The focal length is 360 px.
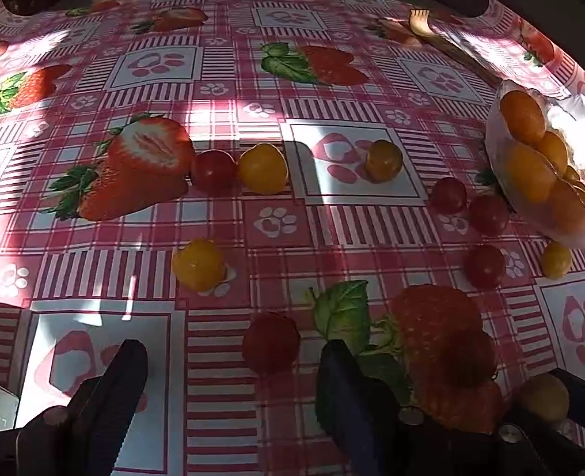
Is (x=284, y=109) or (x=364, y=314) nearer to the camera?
(x=364, y=314)

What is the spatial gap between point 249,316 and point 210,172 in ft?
0.224

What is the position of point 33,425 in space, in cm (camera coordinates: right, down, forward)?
(-5.4, 4.1, 5.3)

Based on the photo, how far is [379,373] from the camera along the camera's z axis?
0.126m

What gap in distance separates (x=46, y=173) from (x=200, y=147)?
0.305 ft

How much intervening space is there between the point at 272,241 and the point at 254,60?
18.2cm

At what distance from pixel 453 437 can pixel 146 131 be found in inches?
8.18

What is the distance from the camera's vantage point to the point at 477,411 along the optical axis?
4.70 inches

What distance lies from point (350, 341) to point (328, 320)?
12mm

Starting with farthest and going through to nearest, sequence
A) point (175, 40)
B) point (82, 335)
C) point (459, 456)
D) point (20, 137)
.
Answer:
point (175, 40) > point (20, 137) > point (82, 335) > point (459, 456)

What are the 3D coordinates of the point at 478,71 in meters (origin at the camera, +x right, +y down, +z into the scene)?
(0.208, -0.178, 0.318)

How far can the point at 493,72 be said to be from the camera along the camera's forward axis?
13.38 inches

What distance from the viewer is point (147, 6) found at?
0.350 m

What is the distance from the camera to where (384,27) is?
14.16 inches

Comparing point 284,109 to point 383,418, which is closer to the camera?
point 383,418

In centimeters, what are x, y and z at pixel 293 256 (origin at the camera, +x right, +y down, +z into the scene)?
(0.1, 0.8, 15.3)

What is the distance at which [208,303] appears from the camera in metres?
0.134

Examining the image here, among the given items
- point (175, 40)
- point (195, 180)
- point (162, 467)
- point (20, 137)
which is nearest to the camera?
point (162, 467)

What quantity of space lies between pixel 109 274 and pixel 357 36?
1.086ft

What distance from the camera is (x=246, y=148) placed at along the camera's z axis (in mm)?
191

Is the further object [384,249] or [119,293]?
[384,249]

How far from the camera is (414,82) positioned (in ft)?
0.902

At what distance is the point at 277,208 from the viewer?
16.8 cm
